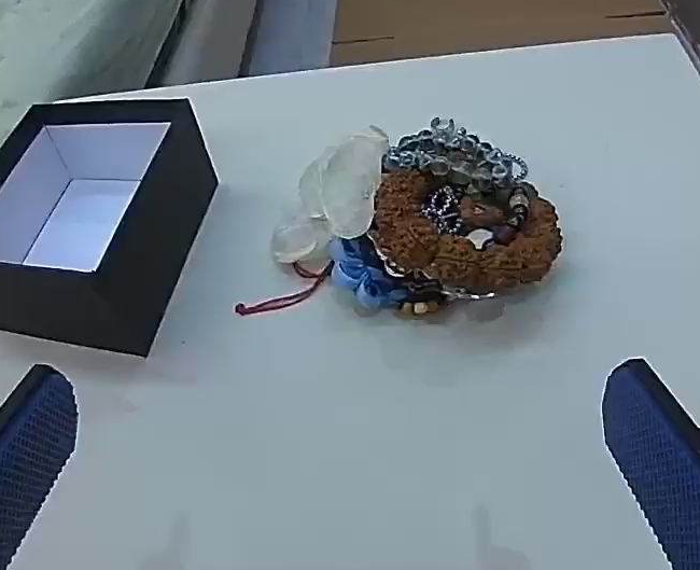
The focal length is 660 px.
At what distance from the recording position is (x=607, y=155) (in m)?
0.322

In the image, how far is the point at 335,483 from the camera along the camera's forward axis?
24.5 centimetres

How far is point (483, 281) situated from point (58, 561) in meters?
0.204

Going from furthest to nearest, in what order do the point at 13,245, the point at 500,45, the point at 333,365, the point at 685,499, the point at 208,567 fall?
the point at 500,45 → the point at 13,245 → the point at 333,365 → the point at 208,567 → the point at 685,499

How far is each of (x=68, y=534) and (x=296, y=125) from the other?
10.05 inches

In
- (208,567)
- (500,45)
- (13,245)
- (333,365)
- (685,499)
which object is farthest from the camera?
(500,45)

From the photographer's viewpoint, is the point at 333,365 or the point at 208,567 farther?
the point at 333,365

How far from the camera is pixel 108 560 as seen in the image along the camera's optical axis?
0.234 meters

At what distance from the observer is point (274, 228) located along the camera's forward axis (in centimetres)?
33.1

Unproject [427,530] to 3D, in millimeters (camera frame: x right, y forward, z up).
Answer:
(28, 228, -89)

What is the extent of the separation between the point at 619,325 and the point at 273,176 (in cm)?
19.7

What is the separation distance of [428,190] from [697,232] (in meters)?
0.131

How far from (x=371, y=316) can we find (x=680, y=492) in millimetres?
214

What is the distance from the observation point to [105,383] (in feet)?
0.944

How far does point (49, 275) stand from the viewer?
25.5 centimetres

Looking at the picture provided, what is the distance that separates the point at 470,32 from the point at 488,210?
1.004 metres

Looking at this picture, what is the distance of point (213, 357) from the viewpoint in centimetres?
29.0

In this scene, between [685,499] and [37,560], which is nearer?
[685,499]

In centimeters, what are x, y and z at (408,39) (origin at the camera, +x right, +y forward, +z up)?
(11.3, 119.3, 46.3)

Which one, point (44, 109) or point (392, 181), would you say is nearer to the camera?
point (392, 181)

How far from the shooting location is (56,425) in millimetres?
100

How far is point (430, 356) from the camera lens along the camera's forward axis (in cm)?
27.3

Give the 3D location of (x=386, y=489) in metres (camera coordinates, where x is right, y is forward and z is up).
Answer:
(0.013, 0.240, -0.077)
